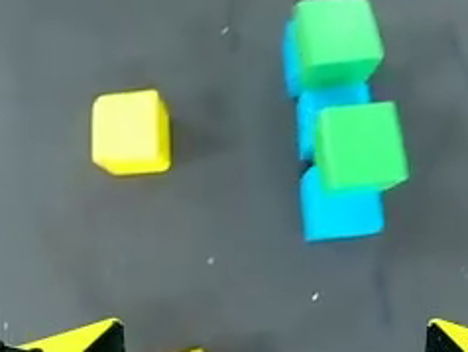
- the green cube at [362, 156] width: 1.3 inches
- distance camera to the green cube at [362, 156]: 5.9 inches
